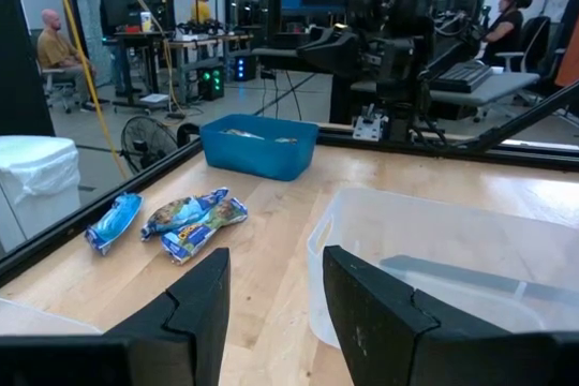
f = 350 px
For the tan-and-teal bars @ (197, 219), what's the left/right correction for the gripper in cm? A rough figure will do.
7 centimeters left.
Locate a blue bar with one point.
(113, 221)
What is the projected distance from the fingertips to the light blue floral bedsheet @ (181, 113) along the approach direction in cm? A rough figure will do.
This image doesn't seem to have a light blue floral bedsheet in it.
